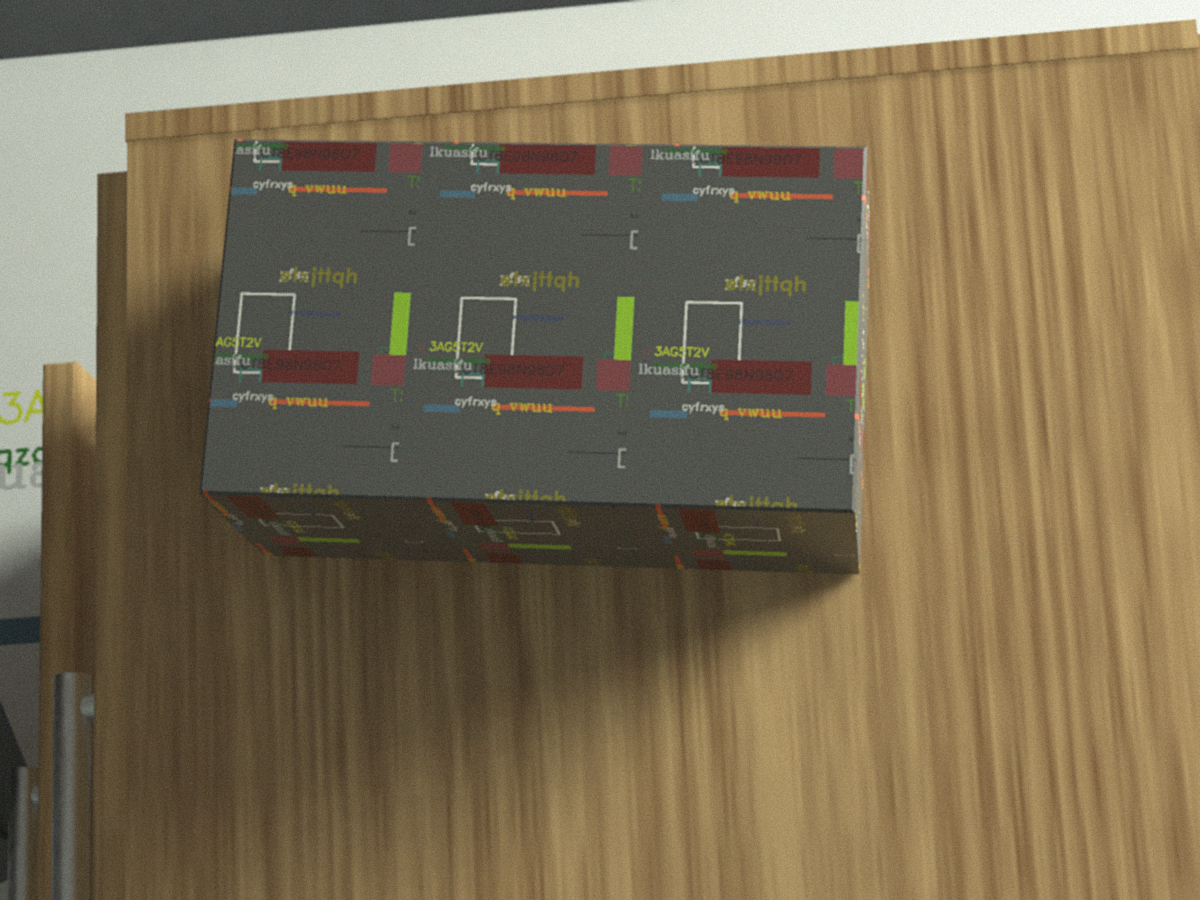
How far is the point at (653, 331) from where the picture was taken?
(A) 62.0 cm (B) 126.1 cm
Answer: (A) 62.0 cm
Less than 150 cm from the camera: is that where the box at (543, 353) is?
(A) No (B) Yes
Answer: (B) Yes
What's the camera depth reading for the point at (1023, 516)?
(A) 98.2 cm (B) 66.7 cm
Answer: (B) 66.7 cm
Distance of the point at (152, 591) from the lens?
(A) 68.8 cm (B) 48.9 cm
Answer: (A) 68.8 cm
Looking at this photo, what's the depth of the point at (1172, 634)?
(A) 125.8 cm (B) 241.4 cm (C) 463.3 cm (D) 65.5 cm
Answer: (D) 65.5 cm
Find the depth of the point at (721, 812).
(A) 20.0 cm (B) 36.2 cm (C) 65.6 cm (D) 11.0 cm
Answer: (C) 65.6 cm
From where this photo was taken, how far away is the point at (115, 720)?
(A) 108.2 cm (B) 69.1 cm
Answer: (B) 69.1 cm
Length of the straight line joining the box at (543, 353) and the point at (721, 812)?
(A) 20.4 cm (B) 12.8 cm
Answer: (B) 12.8 cm
